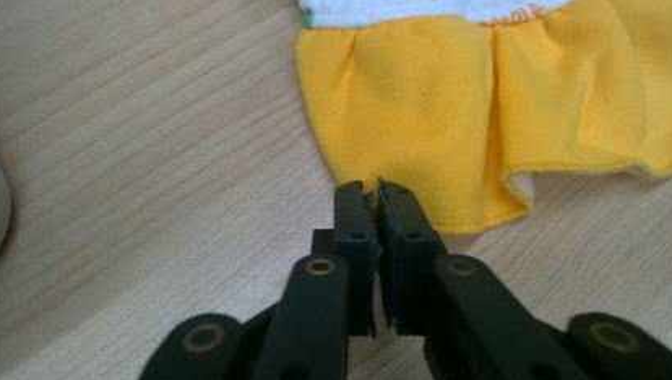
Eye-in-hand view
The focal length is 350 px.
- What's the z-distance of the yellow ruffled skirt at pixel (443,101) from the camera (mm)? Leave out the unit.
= 99
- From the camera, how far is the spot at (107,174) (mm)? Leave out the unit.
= 122
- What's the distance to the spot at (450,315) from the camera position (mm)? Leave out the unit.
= 63
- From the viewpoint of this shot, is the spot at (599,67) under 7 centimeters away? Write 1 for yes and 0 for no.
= 0
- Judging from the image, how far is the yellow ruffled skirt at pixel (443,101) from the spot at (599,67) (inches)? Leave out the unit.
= 3
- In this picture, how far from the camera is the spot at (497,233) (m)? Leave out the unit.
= 0.11
